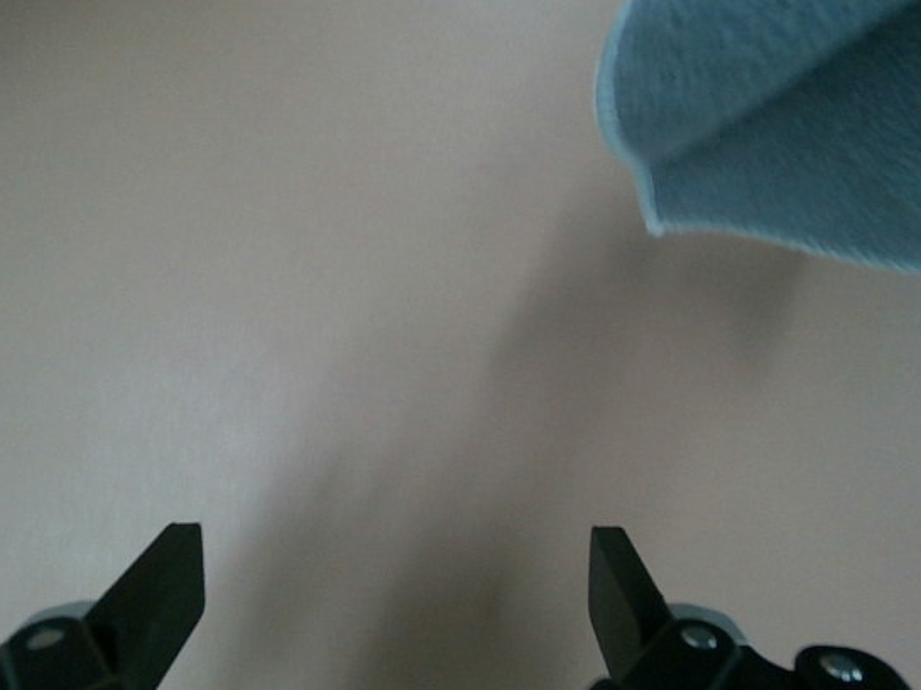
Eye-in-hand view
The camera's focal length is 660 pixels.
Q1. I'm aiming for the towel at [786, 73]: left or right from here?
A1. Right.

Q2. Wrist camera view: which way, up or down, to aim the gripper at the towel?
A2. Up.

